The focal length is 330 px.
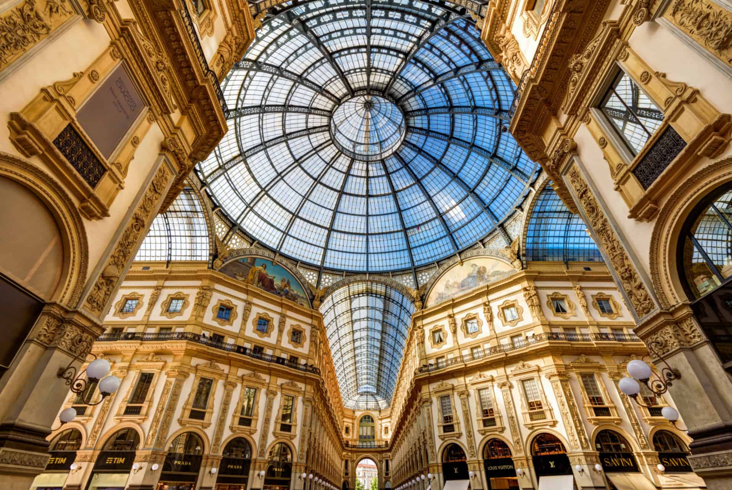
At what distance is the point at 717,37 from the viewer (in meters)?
7.02

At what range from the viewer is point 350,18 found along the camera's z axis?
2791 centimetres

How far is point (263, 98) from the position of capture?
3089 centimetres

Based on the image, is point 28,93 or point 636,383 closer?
point 28,93

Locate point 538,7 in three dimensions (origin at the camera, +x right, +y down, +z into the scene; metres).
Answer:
(7.61, -10.46, 14.53)

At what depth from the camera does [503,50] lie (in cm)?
1706

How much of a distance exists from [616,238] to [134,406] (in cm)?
2933

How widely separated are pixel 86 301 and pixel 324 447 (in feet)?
133

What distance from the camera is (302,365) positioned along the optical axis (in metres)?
32.3

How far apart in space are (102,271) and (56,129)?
381cm

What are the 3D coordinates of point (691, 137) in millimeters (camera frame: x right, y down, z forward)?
(7464, -2463, 7562)

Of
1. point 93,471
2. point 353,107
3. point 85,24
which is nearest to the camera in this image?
point 85,24

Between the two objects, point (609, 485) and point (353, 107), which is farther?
point (353, 107)

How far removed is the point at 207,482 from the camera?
72.8 ft

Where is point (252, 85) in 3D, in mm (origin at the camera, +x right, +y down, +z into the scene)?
(-10018, -14043, 29156)

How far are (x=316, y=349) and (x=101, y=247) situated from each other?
28242 mm

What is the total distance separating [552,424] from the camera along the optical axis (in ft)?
77.2

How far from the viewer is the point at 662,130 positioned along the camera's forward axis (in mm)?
8445

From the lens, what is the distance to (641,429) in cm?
2255

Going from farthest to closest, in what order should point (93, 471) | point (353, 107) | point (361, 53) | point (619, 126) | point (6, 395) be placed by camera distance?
point (353, 107)
point (361, 53)
point (93, 471)
point (619, 126)
point (6, 395)

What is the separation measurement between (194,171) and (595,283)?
37.0 meters

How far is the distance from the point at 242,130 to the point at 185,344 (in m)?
19.7

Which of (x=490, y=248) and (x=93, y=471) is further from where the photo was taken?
(x=490, y=248)
